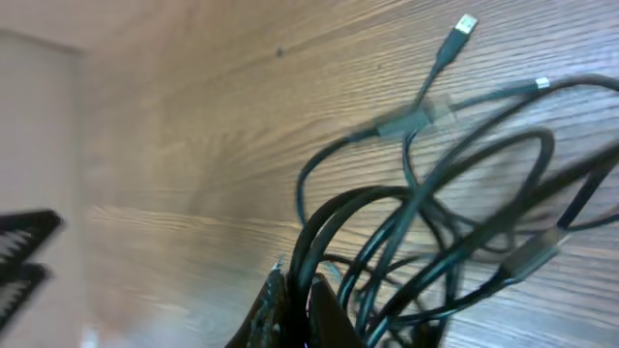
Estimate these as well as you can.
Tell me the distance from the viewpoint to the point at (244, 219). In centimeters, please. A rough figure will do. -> 43 cm
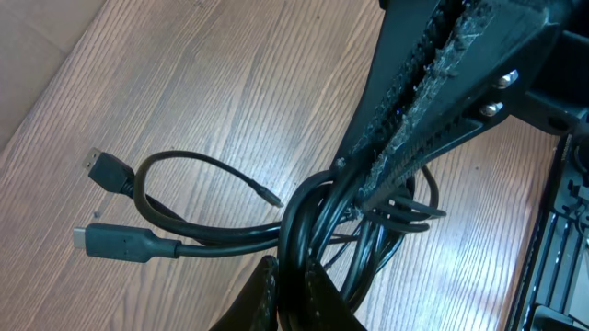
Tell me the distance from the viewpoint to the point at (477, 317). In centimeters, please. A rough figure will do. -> 41 cm
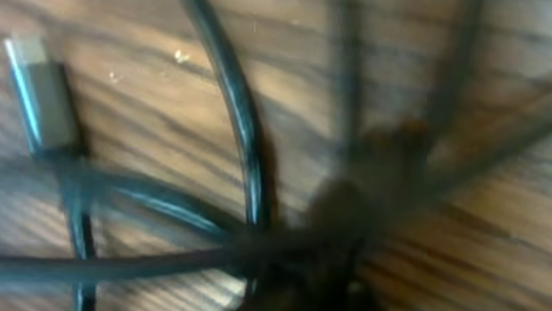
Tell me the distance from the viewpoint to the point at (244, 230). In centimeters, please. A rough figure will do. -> 11 cm
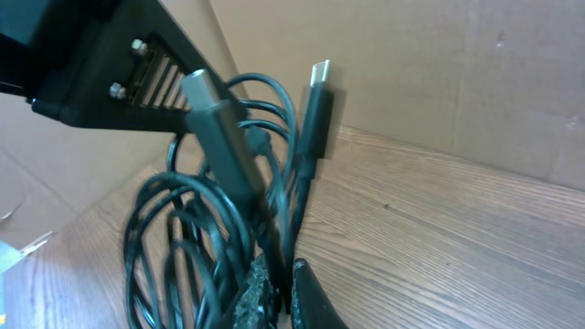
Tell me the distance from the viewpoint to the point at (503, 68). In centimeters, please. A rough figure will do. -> 42 cm
